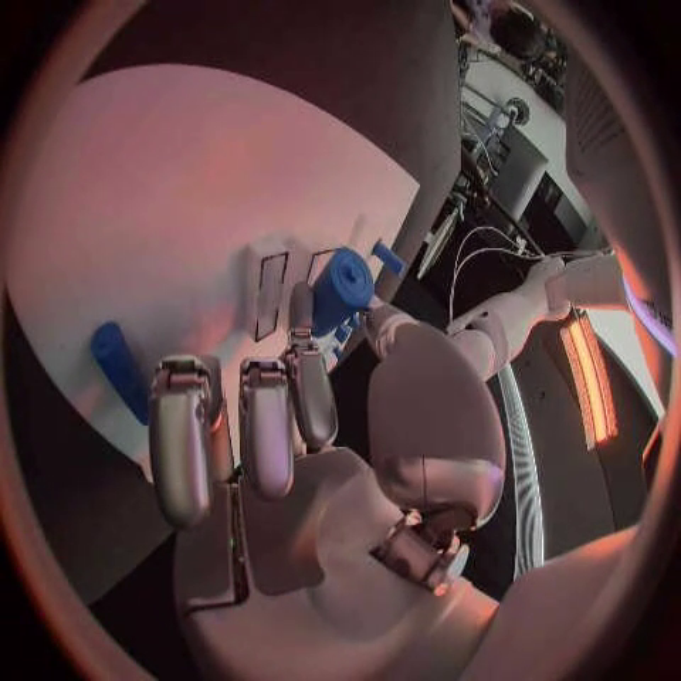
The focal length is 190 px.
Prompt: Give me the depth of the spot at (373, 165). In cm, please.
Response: 13.6

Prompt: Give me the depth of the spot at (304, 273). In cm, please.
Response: 12.4

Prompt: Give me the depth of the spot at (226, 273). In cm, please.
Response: 9.1

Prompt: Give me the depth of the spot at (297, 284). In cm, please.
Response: 12.4

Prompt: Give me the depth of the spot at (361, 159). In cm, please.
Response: 12.1

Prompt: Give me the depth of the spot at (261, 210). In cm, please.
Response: 8.7

